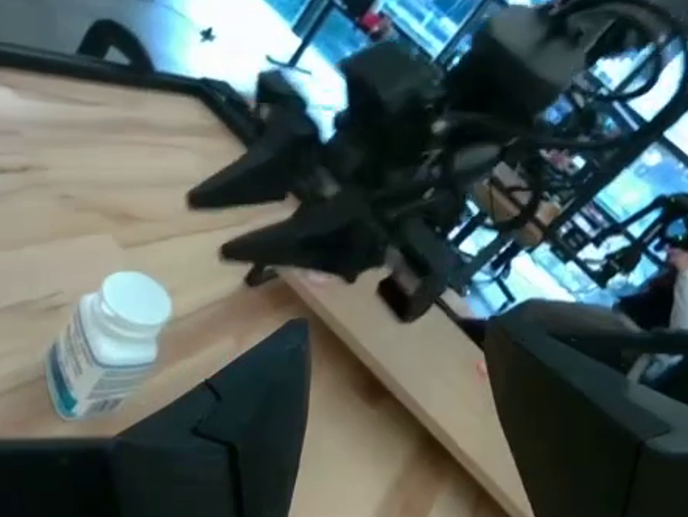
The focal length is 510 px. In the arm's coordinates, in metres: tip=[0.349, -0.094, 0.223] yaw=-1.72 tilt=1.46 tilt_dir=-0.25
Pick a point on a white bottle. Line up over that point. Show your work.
White bottle: pixel (106, 346)
Spot straight below the gripper: below the image
Error right in the image ≈ -0.043 m
Error up in the image ≈ 0.122 m
Image right, in the arm's axes = (cos(yaw), sin(yaw)) = (cos(-1.72), sin(-1.72)) = (-0.149, -0.989)
Image up, in the arm's axes = (-sin(yaw), cos(yaw)) = (0.989, -0.149)
Move = error right × image right + error up × image up = -0.043 × (-0.149, -0.989) + 0.122 × (0.989, -0.149) = (0.127, 0.024) m
Goal = tip + move = (0.349, -0.094) + (0.127, 0.024) = (0.476, -0.070) m
Length of the move = √(0.127² + 0.024²) = 0.129 m
Lined up before the move (within 0.02 m)? 0.129 ≥ 0.02, so no
